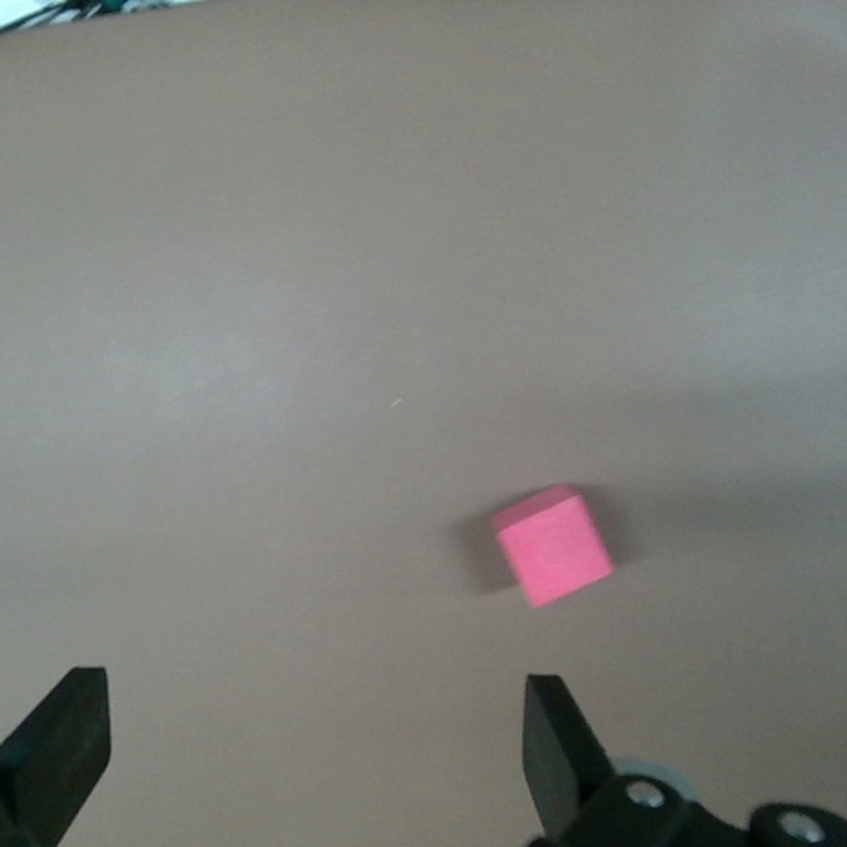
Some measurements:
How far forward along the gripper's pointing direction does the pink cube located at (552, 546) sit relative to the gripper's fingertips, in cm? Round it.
Estimated 32 centimeters.
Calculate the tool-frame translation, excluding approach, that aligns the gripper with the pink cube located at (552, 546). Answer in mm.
You'd move 140 millimeters right and 35 millimeters down.
